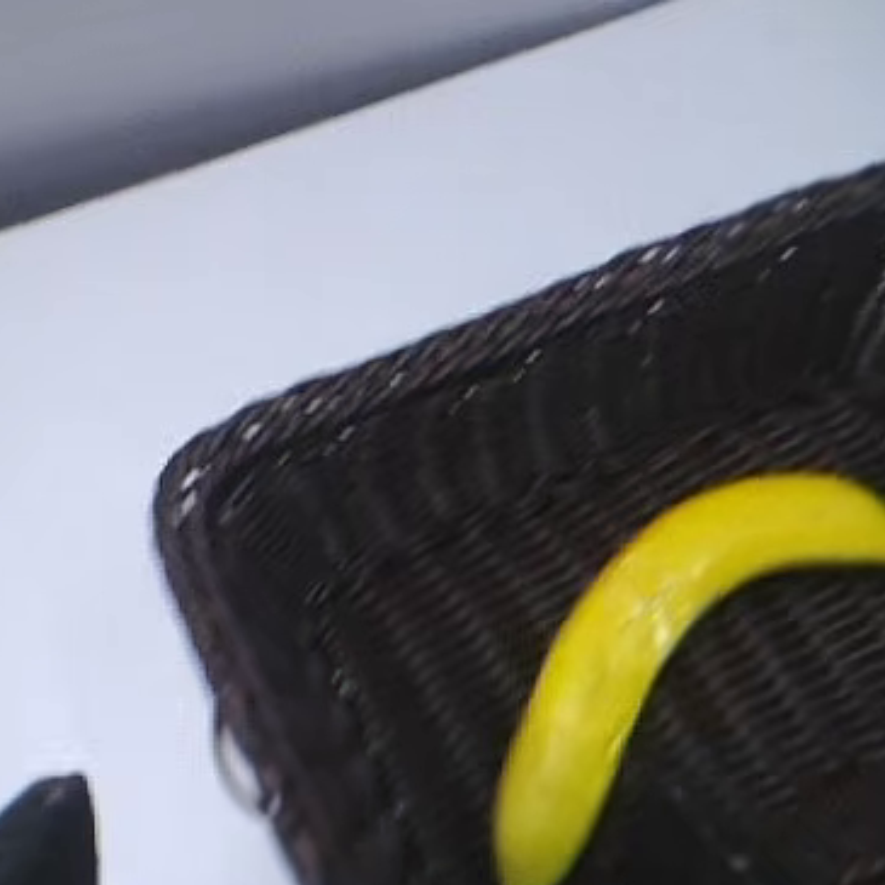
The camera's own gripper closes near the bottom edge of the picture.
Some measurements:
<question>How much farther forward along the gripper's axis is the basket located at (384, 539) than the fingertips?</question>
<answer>Around 11.2 inches to go.</answer>
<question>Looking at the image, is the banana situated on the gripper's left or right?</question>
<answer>For the banana, it's right.</answer>
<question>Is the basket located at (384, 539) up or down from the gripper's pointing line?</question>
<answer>Go down.</answer>
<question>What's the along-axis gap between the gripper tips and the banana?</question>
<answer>Approx. 10.0 inches.</answer>
